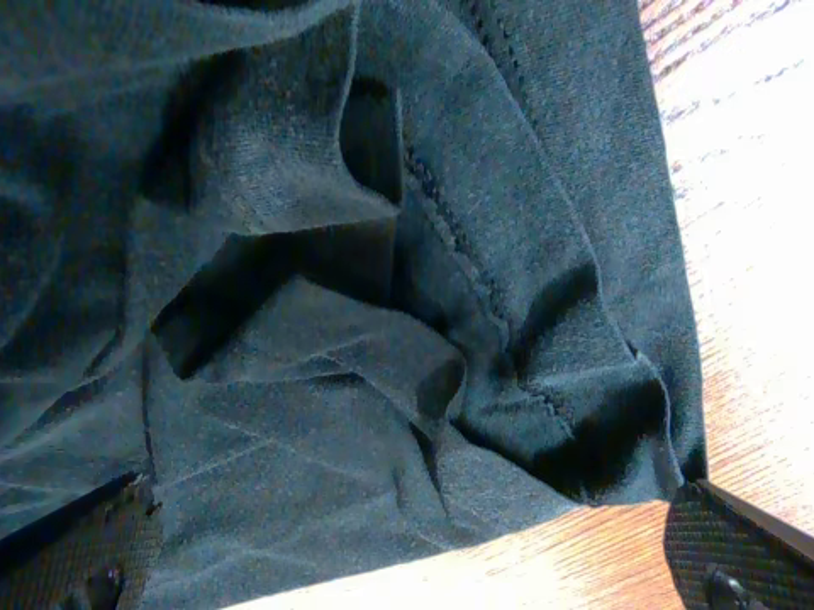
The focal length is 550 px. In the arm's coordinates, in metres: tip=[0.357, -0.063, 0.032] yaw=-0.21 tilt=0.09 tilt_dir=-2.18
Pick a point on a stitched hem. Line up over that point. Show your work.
Stitched hem: pixel (468, 288)
Where the gripper would land: (417, 399)
Error right in the image ≈ 0.010 m
Error up in the image ≈ 0.025 m
Image right, in the arm's axes = (cos(yaw), sin(yaw)) = (cos(-0.21), sin(-0.21)) = (0.978, -0.208)
Image up, in the arm's axes = (-sin(yaw), cos(yaw)) = (0.208, 0.978)
Move = error right × image right + error up × image up = 0.010 × (0.978, -0.208) + 0.025 × (0.208, 0.978) = (0.015, 0.022) m
Target = tip + move = (0.357, -0.063) + (0.015, 0.022) = (0.372, -0.041) m
Distance to move = √(0.015² + 0.022²) = 0.027 m
Lined up before moving (within 0.02 m)? 0.027 ≥ 0.02, so no
